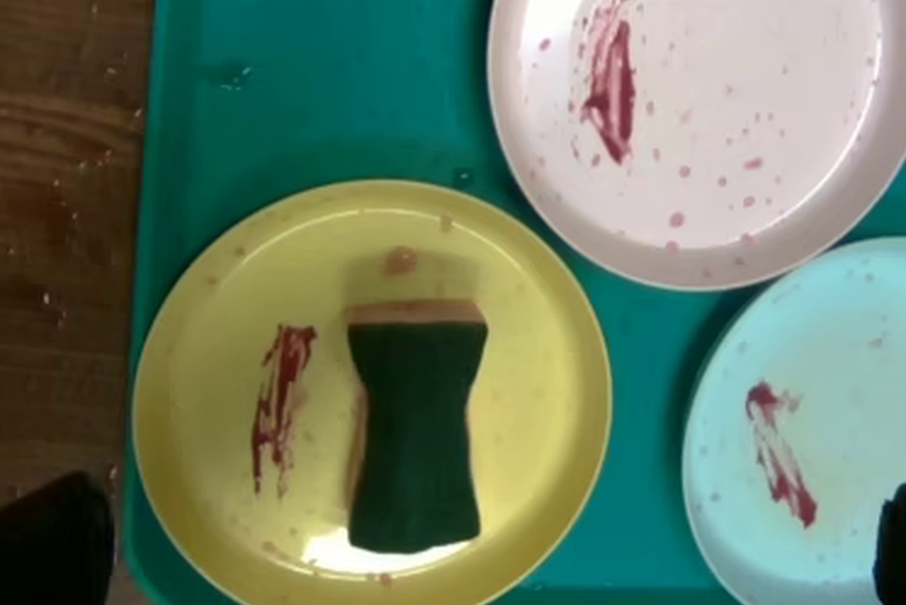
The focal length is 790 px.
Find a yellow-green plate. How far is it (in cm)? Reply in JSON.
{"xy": [307, 261], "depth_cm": 31.1}
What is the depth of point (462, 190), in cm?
32.2
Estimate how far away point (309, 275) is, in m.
0.313
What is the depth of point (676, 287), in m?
0.327
